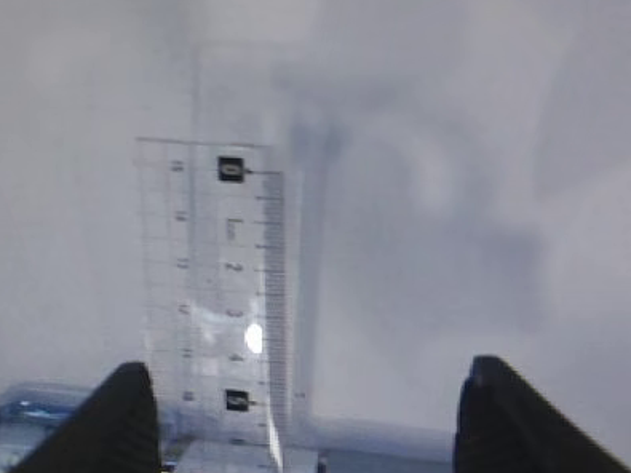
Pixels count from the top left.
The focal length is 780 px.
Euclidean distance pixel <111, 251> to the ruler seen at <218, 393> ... 41mm.
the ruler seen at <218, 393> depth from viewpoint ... 165mm.
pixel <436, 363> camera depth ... 171mm.
